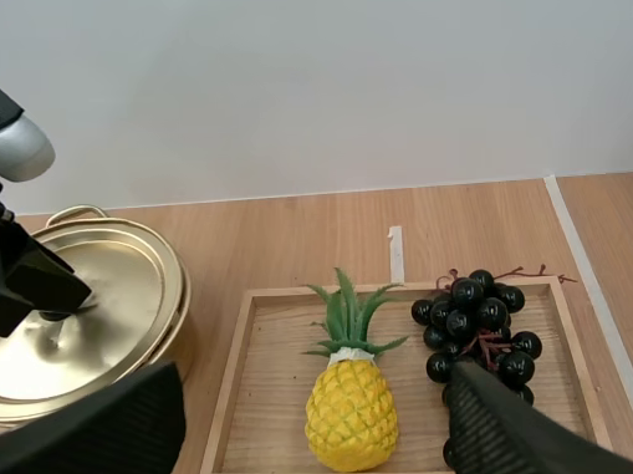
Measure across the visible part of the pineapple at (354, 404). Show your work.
Physical size ≈ 11.0 cm
Endpoints: (352, 472), (359, 302)
Apparent size = √((359 - 352)² + (472 - 302)²) = 170 px
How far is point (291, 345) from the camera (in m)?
0.39
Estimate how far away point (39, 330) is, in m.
0.34
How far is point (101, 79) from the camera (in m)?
0.42
